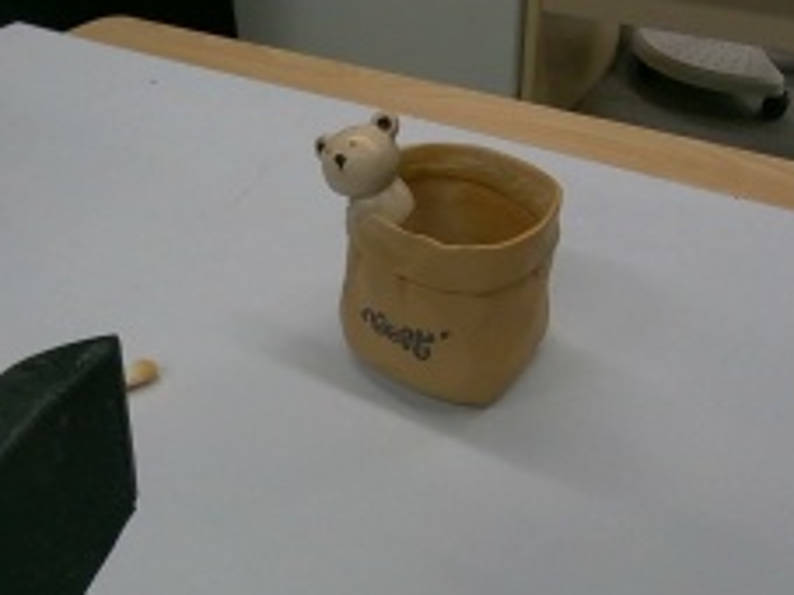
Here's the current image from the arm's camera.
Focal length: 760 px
For the cup @ (x=452, y=278), is its width over 4 cm? Answer yes or no. Write "skip" for anything that's not in the picture. Yes
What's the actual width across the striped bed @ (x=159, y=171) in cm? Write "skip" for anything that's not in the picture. skip
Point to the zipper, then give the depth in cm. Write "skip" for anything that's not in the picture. skip
